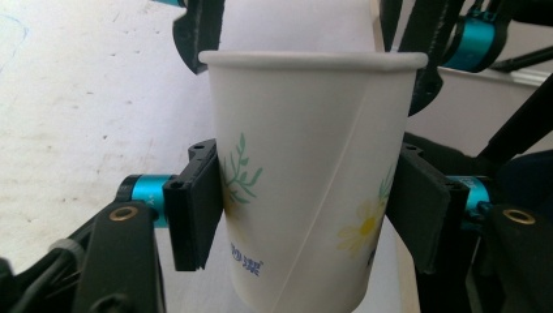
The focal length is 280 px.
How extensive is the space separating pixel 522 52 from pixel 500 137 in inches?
43.32

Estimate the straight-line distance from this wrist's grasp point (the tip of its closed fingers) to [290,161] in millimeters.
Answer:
52

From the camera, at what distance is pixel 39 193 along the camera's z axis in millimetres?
174

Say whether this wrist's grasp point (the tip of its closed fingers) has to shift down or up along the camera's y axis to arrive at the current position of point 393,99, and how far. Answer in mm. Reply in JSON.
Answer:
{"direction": "up", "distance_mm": 19}

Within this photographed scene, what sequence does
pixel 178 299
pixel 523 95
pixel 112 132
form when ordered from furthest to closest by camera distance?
pixel 523 95 > pixel 112 132 > pixel 178 299

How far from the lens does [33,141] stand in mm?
191

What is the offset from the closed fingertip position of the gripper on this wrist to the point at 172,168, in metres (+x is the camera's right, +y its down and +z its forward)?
(-0.078, 0.002, 0.074)

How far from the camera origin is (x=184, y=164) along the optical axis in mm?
188

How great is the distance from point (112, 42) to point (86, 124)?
87 mm

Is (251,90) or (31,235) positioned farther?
(31,235)

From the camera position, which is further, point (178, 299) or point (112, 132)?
point (112, 132)

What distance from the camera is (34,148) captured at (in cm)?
18.9

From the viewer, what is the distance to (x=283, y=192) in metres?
0.065

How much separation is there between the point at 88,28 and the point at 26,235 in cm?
18.4

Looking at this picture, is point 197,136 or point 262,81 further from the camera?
point 197,136

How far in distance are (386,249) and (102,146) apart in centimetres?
19.6

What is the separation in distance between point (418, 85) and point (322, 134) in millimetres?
50

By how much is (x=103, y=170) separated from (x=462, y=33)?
20.0cm

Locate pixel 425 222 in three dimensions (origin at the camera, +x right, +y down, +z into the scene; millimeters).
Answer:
(37, 17, 70)

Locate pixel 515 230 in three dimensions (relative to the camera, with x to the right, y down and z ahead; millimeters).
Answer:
(50, 16, 58)

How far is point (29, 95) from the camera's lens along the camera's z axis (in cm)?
21.0

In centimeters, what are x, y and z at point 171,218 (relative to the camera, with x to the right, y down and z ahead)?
(-2.5, 1.5, 6.8)

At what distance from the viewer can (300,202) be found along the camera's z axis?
65mm

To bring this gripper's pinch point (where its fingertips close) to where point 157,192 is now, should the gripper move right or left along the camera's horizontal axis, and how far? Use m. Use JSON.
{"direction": "left", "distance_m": 0.041}

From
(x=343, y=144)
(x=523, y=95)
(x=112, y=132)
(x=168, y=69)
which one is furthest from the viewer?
(x=523, y=95)

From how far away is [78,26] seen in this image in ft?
0.820

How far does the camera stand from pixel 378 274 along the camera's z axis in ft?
0.524
